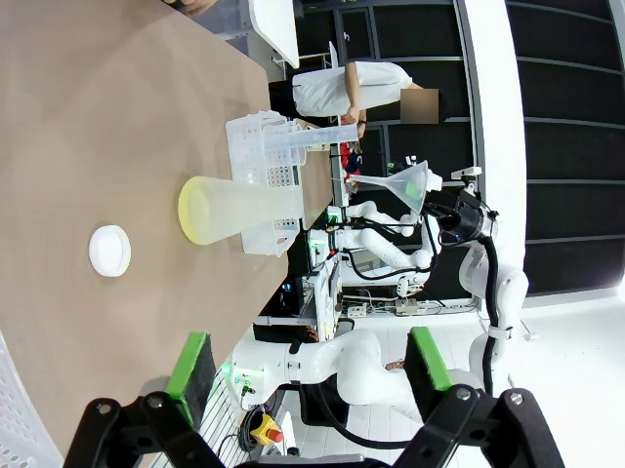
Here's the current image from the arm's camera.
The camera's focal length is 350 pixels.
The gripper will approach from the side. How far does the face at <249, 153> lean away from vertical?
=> 6 deg
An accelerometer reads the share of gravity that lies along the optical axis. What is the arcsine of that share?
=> 11 deg
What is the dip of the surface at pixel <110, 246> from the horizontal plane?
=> 2 deg
